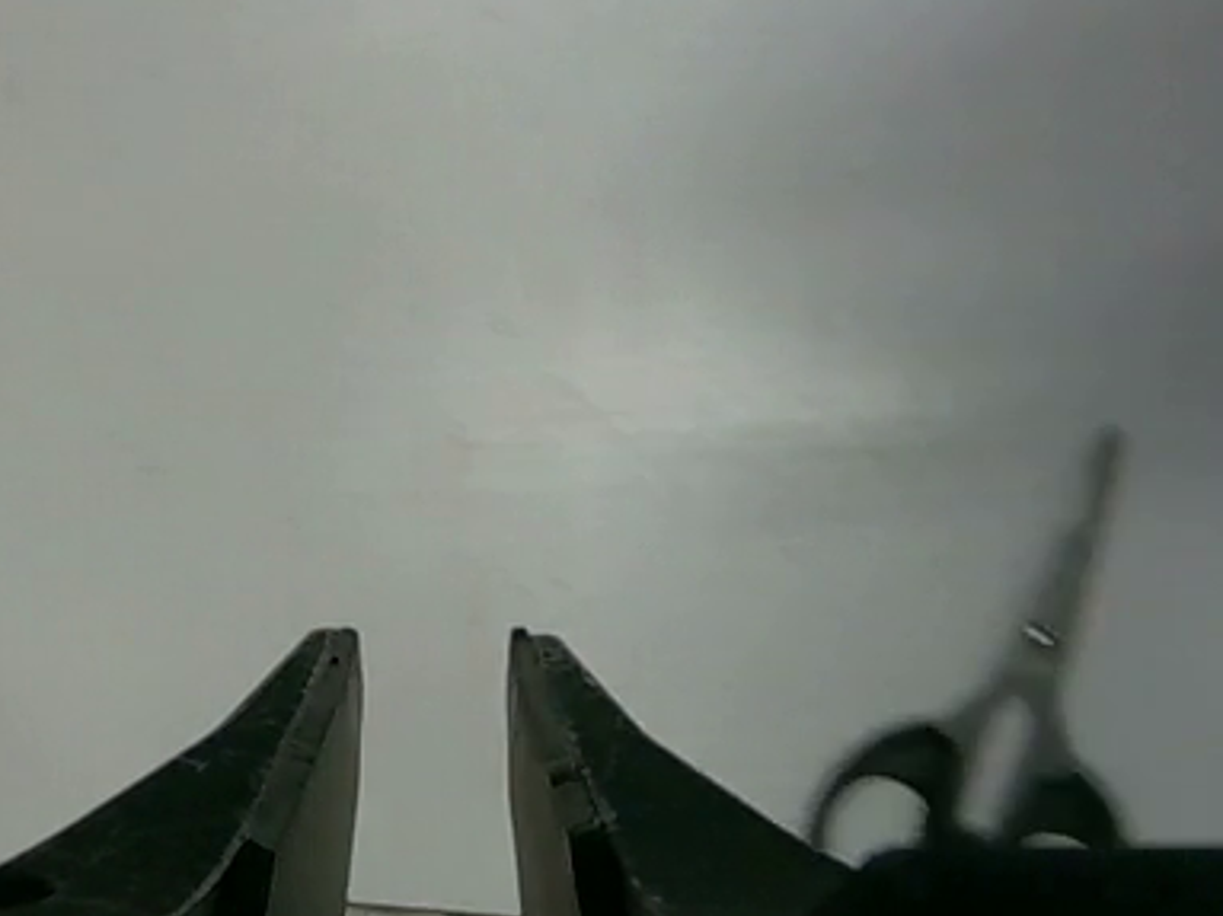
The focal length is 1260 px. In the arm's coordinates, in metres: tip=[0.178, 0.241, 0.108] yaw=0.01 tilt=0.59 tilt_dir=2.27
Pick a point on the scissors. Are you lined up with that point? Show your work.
Scissors: at (1061, 802)
Spot straight below the gripper: (658, 386)
Offset right in the image ~ 0.082 m
Offset up in the image ~ -0.073 m
Image right, in the arm's axes = (cos(yaw), sin(yaw)) = (cos(0.01), sin(0.01)) = (1.000, 0.010)
Image up, in the arm's axes = (-sin(yaw), cos(yaw)) = (-0.010, 1.000)
Move = offset right * image right + offset up * image up = 0.082 * (1.000, 0.010) + (-0.073) * (-0.010, 1.000) = (0.083, -0.072) m
New position = tip + move = (0.178, 0.241) + (0.083, -0.072) = (0.261, 0.169) m
Distance to move = sqrt(0.083**2 + (-0.072)**2) = 0.110 m
Lined up (within 0.02 m)? 0.110 >= 0.02, so no
